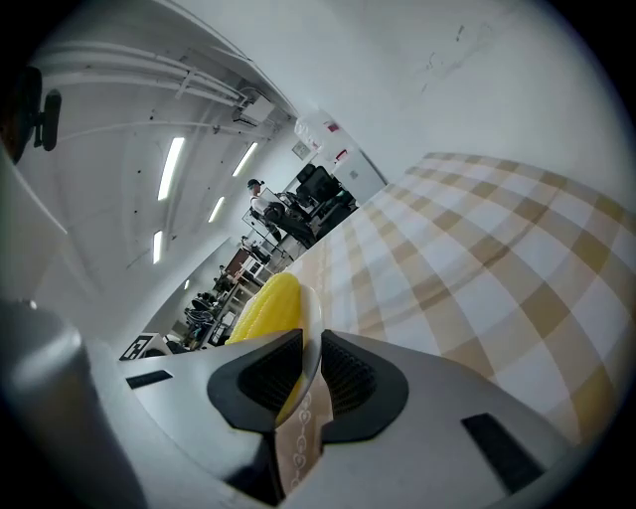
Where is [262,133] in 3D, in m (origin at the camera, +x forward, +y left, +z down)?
(2.875, 1.246, -2.840)

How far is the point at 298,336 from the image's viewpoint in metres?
0.098

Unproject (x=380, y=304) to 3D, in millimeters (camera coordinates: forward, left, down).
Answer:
(148, -69, 55)

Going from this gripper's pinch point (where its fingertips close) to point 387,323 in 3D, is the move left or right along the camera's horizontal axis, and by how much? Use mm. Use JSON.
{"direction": "right", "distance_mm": 75}

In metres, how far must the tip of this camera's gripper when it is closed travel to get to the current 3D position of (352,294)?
0.102

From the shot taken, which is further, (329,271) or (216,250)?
(216,250)

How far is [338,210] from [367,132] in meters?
0.705

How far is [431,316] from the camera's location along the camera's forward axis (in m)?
0.097

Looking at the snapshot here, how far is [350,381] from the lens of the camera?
7.0 centimetres

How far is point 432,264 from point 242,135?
3949 mm

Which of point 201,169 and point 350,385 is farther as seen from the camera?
point 201,169

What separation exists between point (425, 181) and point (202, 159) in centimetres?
355.3

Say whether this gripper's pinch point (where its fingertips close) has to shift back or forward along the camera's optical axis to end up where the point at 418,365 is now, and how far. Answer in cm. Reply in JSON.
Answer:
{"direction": "back", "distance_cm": 5.3}

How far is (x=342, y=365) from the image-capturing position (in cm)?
7.7

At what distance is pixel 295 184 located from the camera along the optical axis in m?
3.696

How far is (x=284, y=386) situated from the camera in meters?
0.080

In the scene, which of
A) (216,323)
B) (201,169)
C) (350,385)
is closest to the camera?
(350,385)

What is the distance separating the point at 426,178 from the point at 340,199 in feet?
5.403

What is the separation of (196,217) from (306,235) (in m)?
3.881

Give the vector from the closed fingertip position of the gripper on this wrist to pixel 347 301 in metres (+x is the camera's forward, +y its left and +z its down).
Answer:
(0.083, -0.049, 0.011)

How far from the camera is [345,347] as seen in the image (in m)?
0.079

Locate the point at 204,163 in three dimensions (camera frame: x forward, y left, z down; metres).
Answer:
(2.329, 2.244, -1.815)

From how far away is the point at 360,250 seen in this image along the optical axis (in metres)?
0.251

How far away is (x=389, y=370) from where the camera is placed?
5.4 cm

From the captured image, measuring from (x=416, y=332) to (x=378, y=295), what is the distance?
0.204ft

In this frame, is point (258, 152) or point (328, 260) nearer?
point (328, 260)

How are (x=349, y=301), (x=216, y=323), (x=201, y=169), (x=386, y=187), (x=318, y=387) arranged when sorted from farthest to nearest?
(x=201, y=169) > (x=216, y=323) > (x=386, y=187) > (x=349, y=301) > (x=318, y=387)
